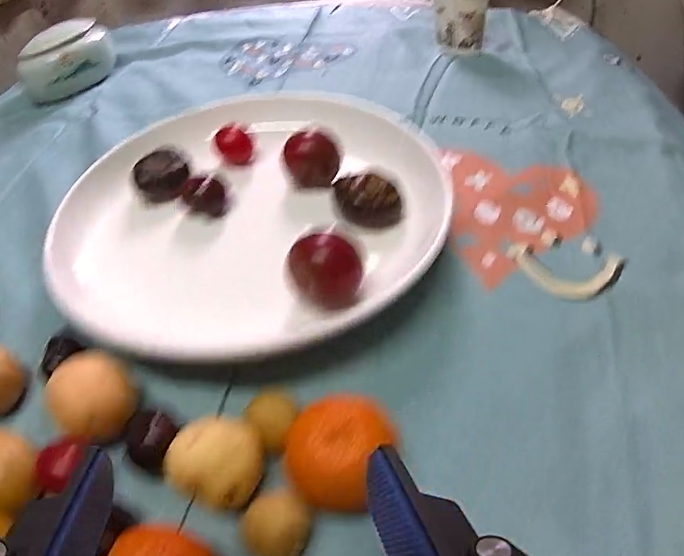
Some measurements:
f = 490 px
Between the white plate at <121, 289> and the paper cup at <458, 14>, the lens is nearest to the white plate.
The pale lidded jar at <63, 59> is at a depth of 0.494 m.
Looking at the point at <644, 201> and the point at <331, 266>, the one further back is the point at <644, 201>.
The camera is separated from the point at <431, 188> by 0.294 m.
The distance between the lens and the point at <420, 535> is 0.082 m.
